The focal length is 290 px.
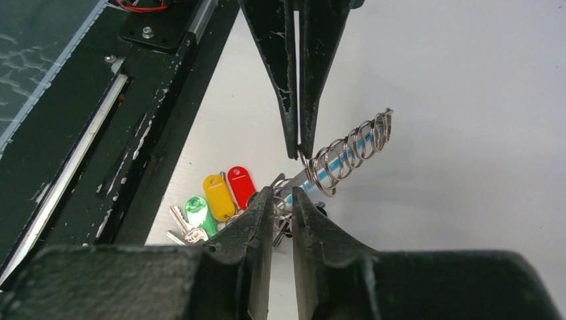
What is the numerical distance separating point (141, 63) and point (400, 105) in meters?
0.320

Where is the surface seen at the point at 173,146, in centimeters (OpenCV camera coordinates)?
(-12.2, -1.5, 31.2)

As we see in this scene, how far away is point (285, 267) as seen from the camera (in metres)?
0.269

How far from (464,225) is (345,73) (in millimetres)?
226

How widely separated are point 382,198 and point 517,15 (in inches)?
16.81

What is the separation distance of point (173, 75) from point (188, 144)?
93 millimetres

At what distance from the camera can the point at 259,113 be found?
0.333 m

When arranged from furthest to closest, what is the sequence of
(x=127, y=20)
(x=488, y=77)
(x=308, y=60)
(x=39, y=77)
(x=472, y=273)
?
(x=488, y=77) > (x=127, y=20) > (x=39, y=77) > (x=308, y=60) > (x=472, y=273)

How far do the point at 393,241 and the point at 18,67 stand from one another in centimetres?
44.4

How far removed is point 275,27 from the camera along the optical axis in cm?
10.7

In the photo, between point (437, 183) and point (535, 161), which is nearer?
point (437, 183)

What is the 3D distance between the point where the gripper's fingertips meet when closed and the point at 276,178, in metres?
0.151

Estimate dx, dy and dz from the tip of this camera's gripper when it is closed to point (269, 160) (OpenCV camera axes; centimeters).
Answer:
(-1.6, -1.7, 16.1)

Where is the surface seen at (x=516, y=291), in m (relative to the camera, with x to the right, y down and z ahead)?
(0.025, 0.014, 0.031)

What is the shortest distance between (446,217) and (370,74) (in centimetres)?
19.8

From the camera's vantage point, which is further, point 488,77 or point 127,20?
point 488,77

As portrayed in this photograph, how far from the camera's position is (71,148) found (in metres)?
0.285

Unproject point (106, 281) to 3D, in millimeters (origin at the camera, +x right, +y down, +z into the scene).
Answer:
(-20, 13, 31)

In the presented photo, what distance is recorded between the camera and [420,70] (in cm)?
39.1

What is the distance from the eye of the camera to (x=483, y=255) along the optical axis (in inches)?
1.33

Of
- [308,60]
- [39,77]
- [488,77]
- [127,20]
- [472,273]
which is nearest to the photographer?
[472,273]

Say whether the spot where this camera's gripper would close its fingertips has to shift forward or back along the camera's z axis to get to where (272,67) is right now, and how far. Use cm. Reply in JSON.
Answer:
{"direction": "back", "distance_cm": 3.4}

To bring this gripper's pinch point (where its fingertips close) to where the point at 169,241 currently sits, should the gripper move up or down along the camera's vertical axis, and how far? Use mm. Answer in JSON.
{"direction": "down", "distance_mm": 59}

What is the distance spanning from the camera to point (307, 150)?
0.477 ft

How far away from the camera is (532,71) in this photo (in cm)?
42.1

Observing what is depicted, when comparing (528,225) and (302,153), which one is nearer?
(302,153)

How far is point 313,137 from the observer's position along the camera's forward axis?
14.2 centimetres
